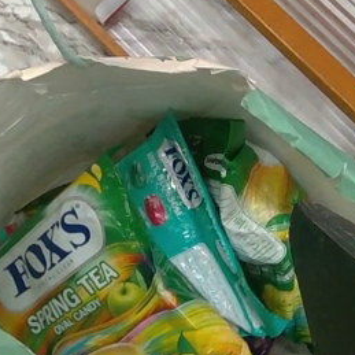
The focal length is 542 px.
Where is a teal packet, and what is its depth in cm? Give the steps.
Location: (189, 220)
Edge pixels: (140, 144), (244, 334)
Span in pixels = sqrt((244 - 140)^2 + (334 - 144)^2) = 217 px
Real span: about 12.4 cm
Depth = focal length * real span / span in pixels = 542 * 12.4 / 217 = 31.0 cm
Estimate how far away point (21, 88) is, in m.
0.216
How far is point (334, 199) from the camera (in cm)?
26.6
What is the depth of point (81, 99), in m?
0.260
